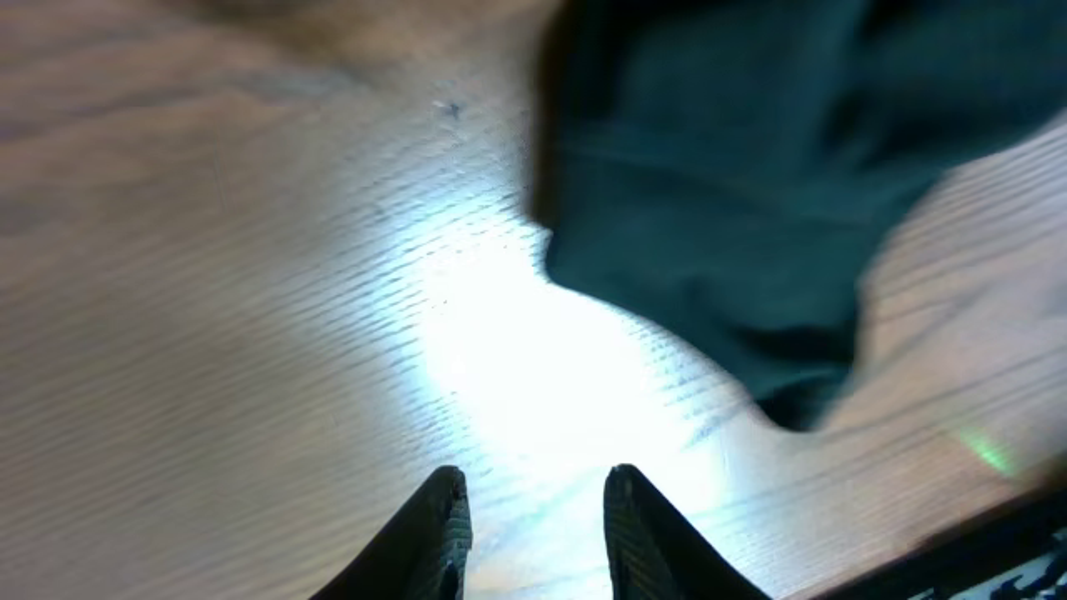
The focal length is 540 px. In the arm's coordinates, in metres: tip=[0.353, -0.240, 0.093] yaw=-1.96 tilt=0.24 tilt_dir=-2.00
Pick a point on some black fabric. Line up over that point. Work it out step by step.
Black fabric: at (769, 119)
Going straight down, the gripper lands at: (463, 267)
Gap right in the image ≈ 0.101 m
Gap up in the image ≈ 0.048 m
Image right, in the arm's axes = (cos(yaw), sin(yaw)) = (cos(-1.96), sin(-1.96)) = (-0.379, -0.925)
Image up, in the arm's axes = (-sin(yaw), cos(yaw)) = (0.925, -0.379)
Move = gap right × image right + gap up × image up = 0.101 × (-0.379, -0.925) + 0.048 × (0.925, -0.379) = (0.006, -0.112) m
Goal = tip + move = (0.353, -0.240) + (0.006, -0.112) = (0.359, -0.352) m
Length of the move = √(0.006² + (-0.112)²) = 0.112 m
Lined up already (within 0.02 m)? 0.112 ≥ 0.02, so no
